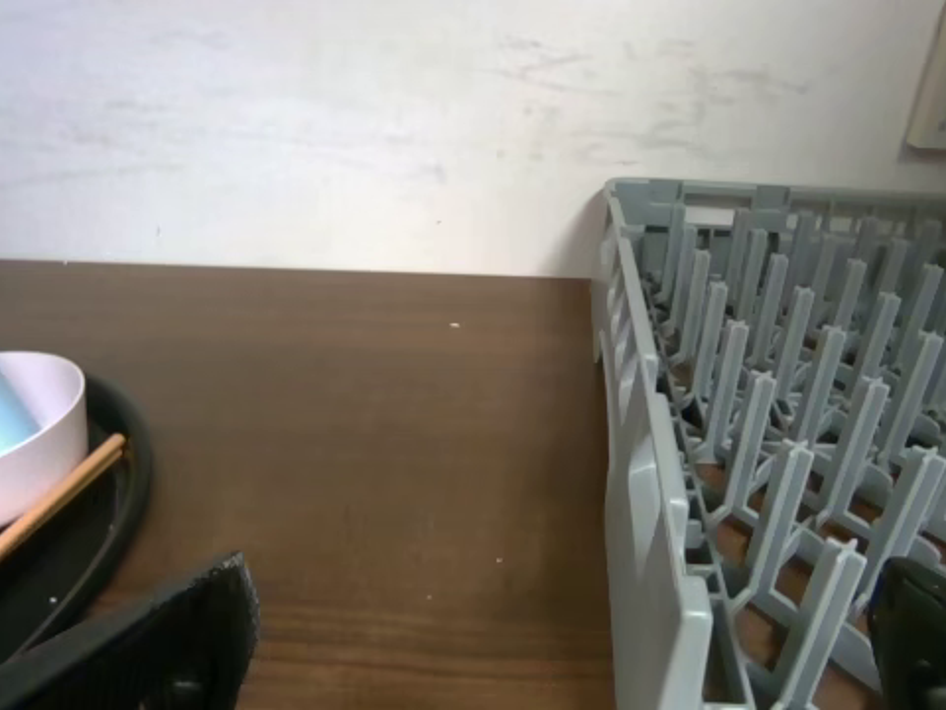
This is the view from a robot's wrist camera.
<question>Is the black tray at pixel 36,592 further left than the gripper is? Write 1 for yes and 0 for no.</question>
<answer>1</answer>
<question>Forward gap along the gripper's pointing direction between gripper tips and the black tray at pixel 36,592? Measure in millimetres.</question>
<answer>Along where the gripper points, the separation between its tips and the black tray at pixel 36,592 is 140mm.</answer>
